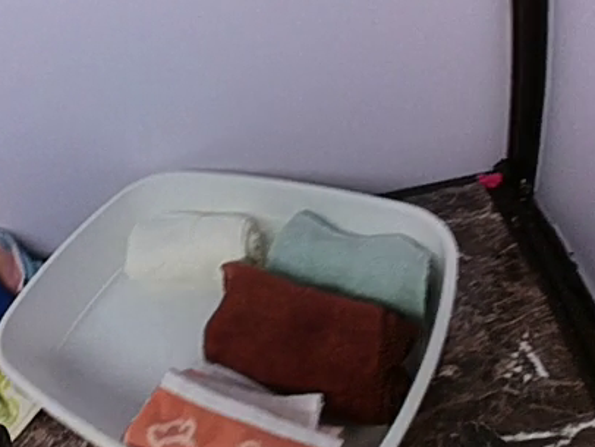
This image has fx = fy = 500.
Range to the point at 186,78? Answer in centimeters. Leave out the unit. 47.0
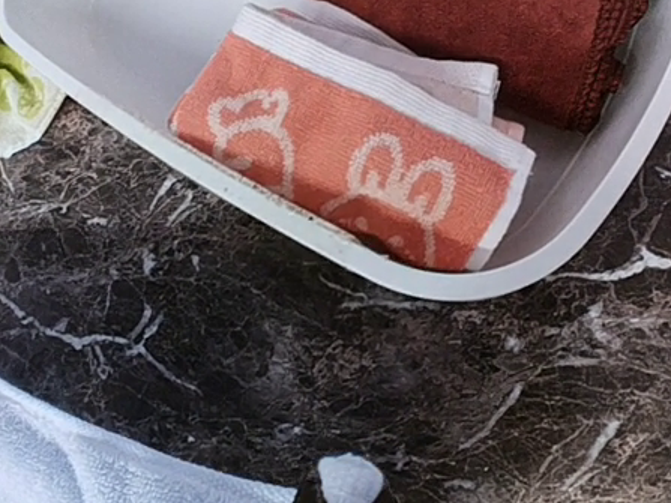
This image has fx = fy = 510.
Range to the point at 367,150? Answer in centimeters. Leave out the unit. 17.7
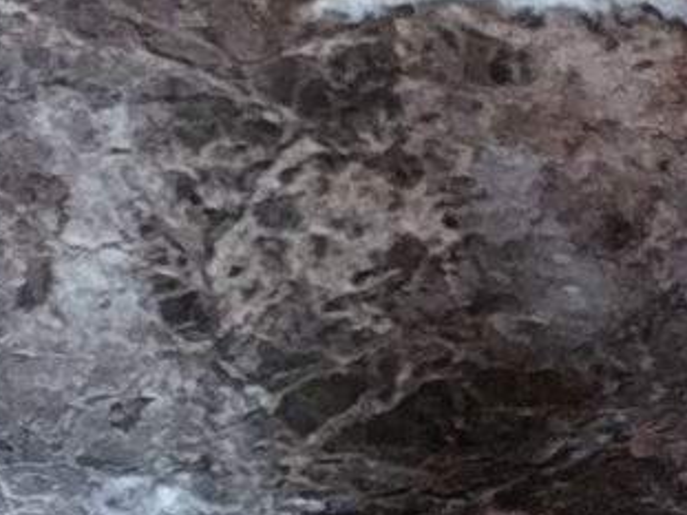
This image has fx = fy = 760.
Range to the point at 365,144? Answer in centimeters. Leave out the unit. 9.0
